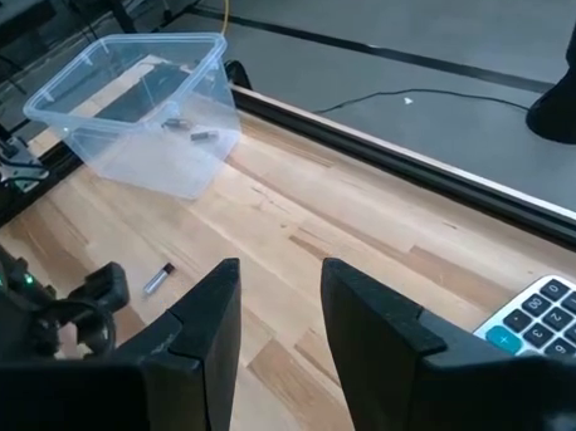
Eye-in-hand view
**Question:** What's the left-right, up-down, front-back correction to get the jaws on the calculator?
(1) left by 23.5 centimeters, up by 14.4 centimeters, forward by 17.4 centimeters (2) right by 23.5 centimeters, down by 14.4 centimeters, forward by 17.4 centimeters (3) right by 23.5 centimeters, up by 14.4 centimeters, forward by 17.4 centimeters (4) left by 23.5 centimeters, down by 14.4 centimeters, forward by 17.4 centimeters
**Answer:** (2)

